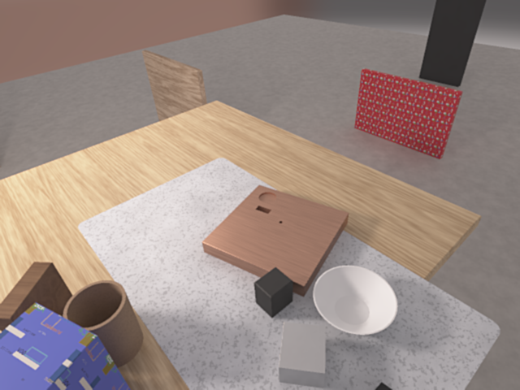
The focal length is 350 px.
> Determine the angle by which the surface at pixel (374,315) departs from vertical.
52°
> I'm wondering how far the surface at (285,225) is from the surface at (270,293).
16.9 centimeters
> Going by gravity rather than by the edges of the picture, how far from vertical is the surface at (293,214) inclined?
90°
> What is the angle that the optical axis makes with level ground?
37°
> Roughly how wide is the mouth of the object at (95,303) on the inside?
6.6 centimeters
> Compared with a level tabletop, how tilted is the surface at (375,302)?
39°
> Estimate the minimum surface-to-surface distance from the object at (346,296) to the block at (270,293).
3.0 centimeters
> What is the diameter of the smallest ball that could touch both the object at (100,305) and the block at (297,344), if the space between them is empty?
19.4 centimeters
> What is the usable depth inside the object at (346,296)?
3.1 centimeters
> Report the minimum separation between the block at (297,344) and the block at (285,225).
6.9 centimeters
